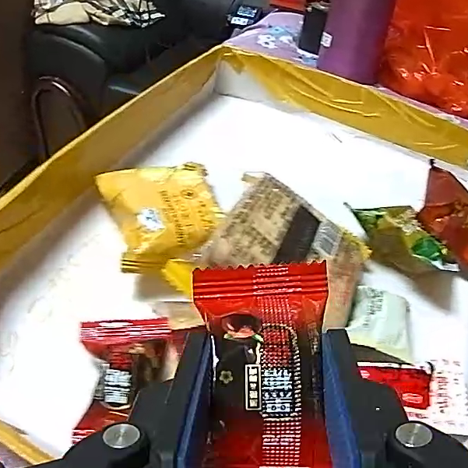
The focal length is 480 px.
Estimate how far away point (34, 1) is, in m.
1.147
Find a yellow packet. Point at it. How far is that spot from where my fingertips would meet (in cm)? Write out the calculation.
Where the fingertips would meet: at (265, 344), depth ~ 13.1 cm
Yellow packet: at (165, 209), depth ~ 22.4 cm
Forward = object depth - fingertip depth = 22.4 - 13.1 = 9.3 cm
Right of the fingertips ~ -4.7 cm
Down from the fingertips ~ -3.9 cm
Distance = sqrt(forward**2 + right**2 + down**2) = sqrt(9.3**2 + (-4.7)**2 + (-3.9)**2) = 11.1 cm
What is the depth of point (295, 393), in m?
0.111
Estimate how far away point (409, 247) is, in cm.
24.1
